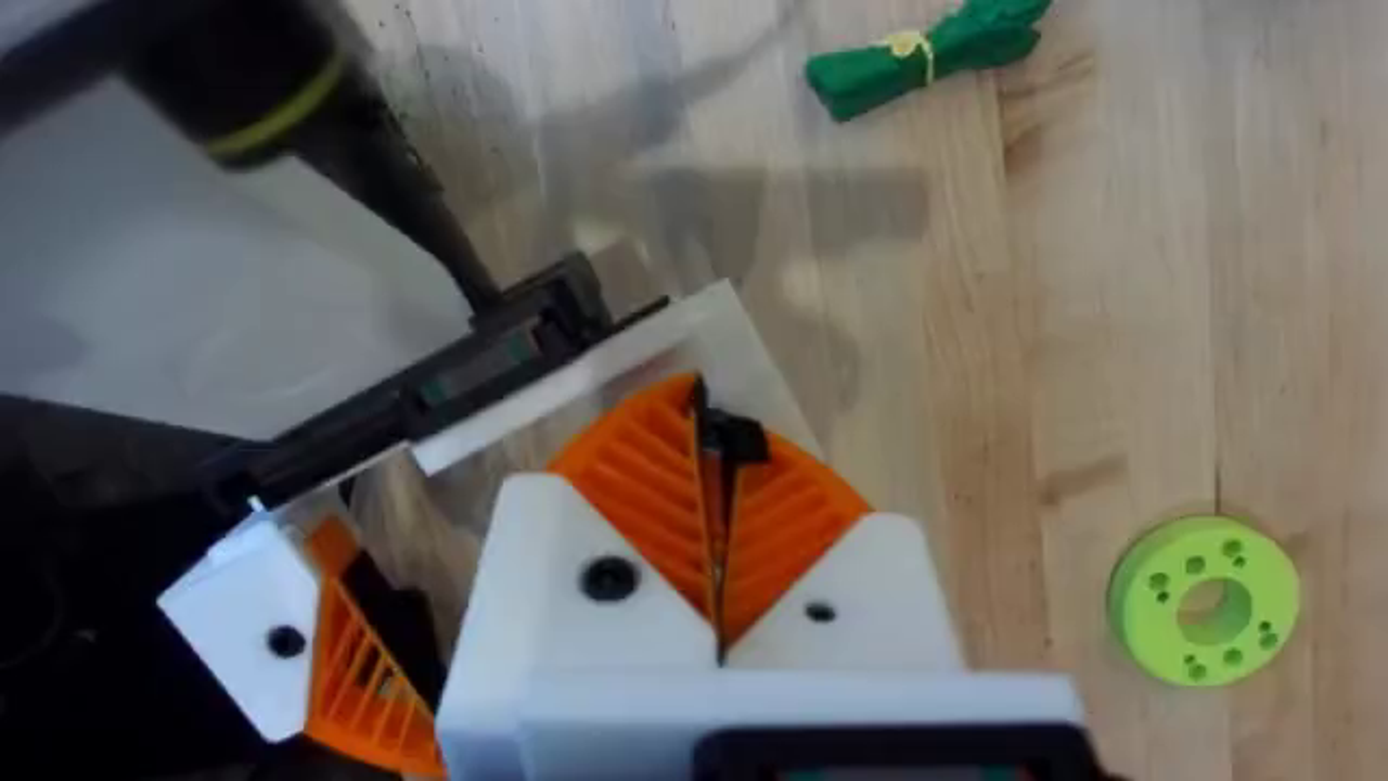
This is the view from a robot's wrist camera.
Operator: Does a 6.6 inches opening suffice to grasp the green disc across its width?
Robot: Yes
